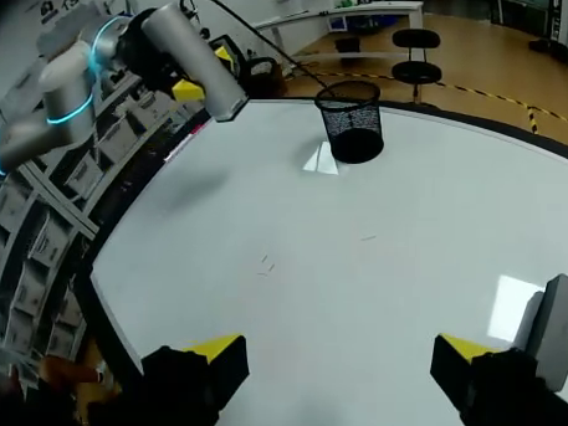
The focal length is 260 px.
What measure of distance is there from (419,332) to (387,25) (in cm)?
457.4

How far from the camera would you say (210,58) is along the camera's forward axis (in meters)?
0.274

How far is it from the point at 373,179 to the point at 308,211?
9.8 cm

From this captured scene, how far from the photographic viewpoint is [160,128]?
1820 millimetres

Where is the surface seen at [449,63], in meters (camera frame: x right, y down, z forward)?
(1.592, -1.640, 2.002)

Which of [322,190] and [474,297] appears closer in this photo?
[474,297]

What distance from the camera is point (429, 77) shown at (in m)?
1.259

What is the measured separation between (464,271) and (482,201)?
0.103m

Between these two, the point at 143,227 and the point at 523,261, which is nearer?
the point at 523,261

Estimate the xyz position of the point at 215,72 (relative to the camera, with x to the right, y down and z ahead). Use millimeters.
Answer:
(-91, -174, 285)

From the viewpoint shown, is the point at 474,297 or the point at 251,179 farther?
the point at 251,179

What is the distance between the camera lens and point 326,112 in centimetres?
32.7

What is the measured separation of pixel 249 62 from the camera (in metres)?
1.864

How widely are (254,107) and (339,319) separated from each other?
540 millimetres

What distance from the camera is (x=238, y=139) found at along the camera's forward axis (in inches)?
20.98

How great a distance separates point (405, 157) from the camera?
342 millimetres

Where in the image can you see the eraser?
(556, 322)

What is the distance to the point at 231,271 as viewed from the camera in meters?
0.329
